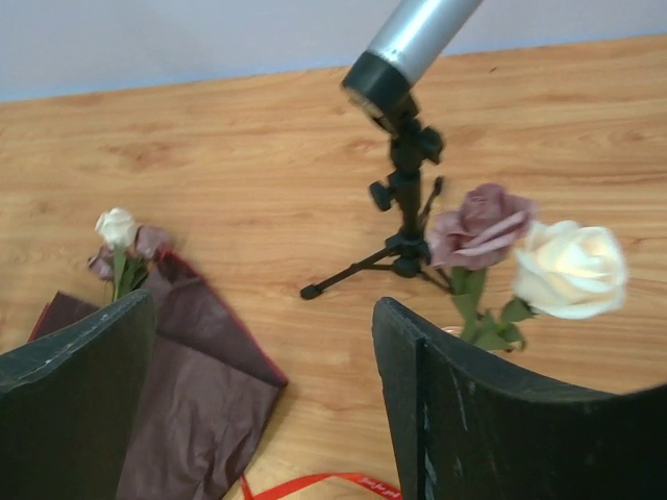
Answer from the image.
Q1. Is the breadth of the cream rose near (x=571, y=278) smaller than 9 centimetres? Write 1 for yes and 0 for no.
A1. 1

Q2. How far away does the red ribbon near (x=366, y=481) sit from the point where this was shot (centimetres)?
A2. approximately 35.4 centimetres

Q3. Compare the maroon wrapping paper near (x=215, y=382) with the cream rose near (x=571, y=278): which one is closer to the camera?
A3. the cream rose

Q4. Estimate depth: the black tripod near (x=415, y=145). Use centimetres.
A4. approximately 26.6 centimetres

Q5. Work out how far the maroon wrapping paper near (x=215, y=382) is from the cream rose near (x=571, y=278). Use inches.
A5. approximately 11.7 inches

